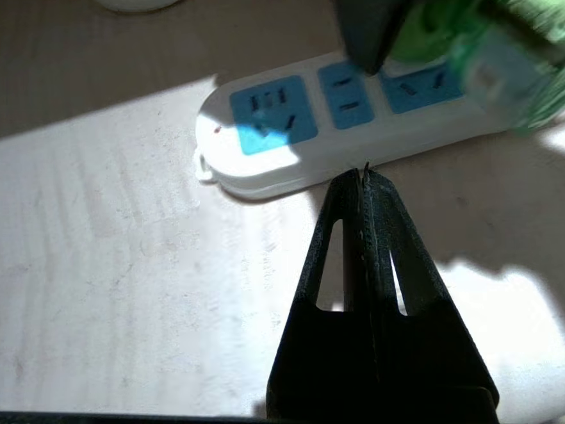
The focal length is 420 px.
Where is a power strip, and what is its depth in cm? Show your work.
Position in the image: (307, 120)
Edge pixels: (324, 55), (356, 167)
Size in the image = sqrt((356 - 324)**2 + (167 - 55)**2) = 116 px
Real size ~ 5.4 cm
Distance = focal length * real size / size in the image = 420 * 5.4 / 116 = 19.6 cm
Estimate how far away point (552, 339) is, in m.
0.17
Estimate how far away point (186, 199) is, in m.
0.20
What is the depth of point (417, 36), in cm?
14.3
